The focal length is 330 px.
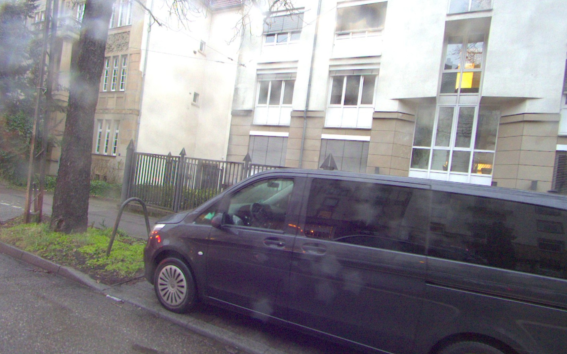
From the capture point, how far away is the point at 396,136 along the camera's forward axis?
13.6 meters

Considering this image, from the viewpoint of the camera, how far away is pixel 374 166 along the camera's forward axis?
13.8m

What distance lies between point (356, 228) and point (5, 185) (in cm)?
1772

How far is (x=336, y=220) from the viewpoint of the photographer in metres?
3.14

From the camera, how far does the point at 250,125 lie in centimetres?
1658

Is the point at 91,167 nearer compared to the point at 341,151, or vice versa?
the point at 91,167

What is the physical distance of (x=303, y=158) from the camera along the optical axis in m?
15.1

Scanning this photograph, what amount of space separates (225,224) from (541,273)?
9.18ft

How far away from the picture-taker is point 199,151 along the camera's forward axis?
25.4m

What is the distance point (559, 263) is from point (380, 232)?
1260 mm

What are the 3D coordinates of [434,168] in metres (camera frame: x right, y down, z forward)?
(6.50, -0.36, 14.54)

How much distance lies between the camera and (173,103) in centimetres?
2317

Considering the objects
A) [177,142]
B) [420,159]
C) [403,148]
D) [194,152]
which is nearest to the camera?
[403,148]

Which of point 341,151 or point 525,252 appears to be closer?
point 525,252

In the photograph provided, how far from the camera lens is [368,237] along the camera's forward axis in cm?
297

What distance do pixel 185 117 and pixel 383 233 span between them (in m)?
23.3

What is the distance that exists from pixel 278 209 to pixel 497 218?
3.11 meters

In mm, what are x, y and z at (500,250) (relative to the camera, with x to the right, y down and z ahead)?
(1624, 527, 2499)

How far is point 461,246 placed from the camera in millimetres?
2643

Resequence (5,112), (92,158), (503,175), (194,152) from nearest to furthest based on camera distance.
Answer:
(92,158) < (503,175) < (5,112) < (194,152)

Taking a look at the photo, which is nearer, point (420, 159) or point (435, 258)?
point (435, 258)

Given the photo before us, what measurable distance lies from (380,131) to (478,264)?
1168 cm

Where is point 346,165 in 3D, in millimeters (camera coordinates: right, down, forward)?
(2675, -468, 14341)
